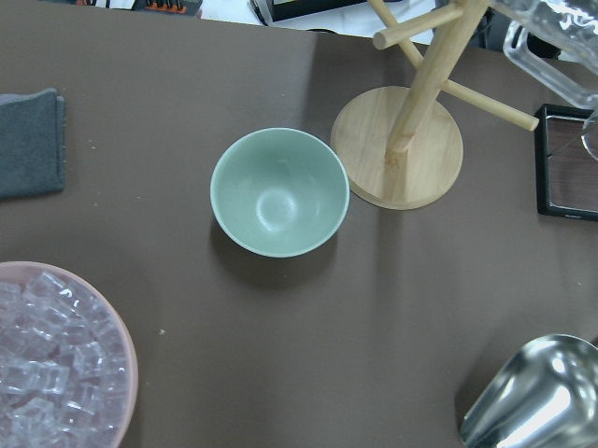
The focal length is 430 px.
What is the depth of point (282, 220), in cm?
45.8
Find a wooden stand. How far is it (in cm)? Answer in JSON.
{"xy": [397, 144], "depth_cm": 46.2}
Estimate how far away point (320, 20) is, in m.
0.67
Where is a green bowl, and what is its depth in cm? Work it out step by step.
Position in the image: (278, 187)
Opposite edges: (232, 144), (326, 239)
Size in the image = sqrt((326 - 232)^2 + (239 - 144)^2) = 134 px
Real size ≈ 13.3 cm
Depth = focal length * real size / size in the image = 430 * 13.3 / 134 = 42.7 cm
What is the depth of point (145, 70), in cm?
51.7
